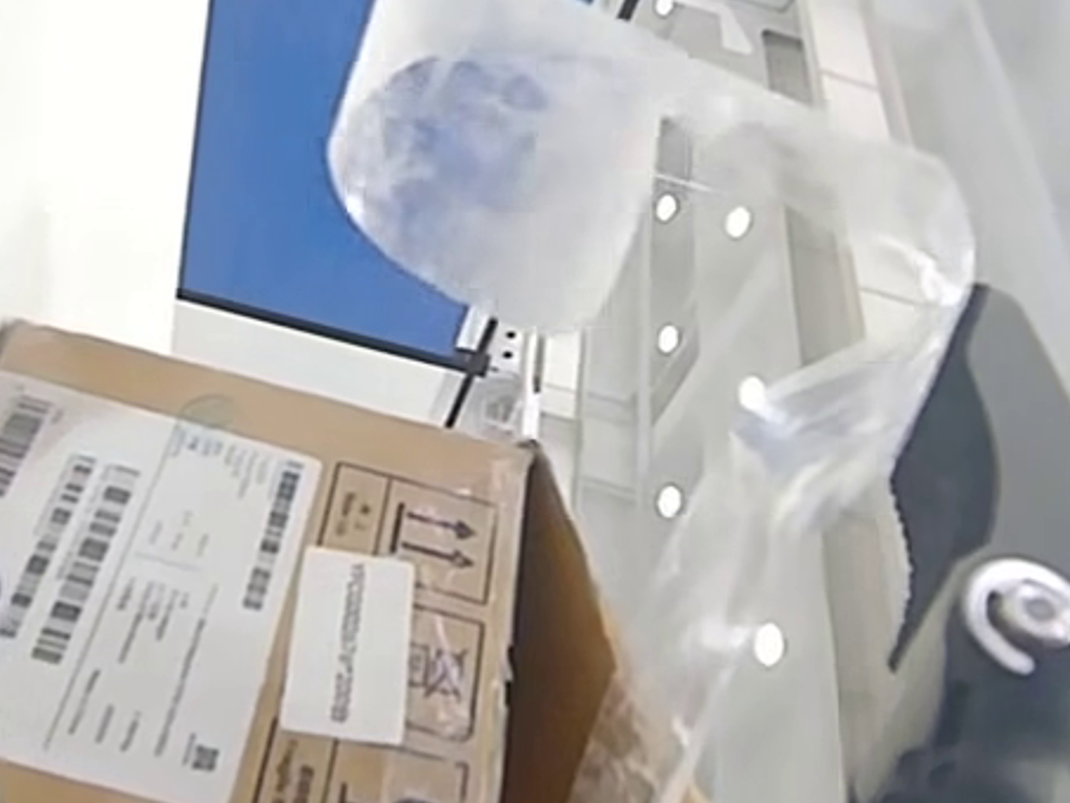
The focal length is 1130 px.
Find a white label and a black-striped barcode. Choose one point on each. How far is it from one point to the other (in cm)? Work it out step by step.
White label: at (357, 601), depth ≈ 28.9 cm
Black-striped barcode: at (116, 480), depth ≈ 29.7 cm
Difference in the image plane ≈ 7.0 cm
Depth difference = 29.7 - 28.9 = 0.8 cm
Distance = √(difference in the image plane² + depth difference²) = √(7.0² + 0.8²) = 7.0 cm
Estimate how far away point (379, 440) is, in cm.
32.9
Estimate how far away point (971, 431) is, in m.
0.101
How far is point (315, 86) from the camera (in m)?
2.862
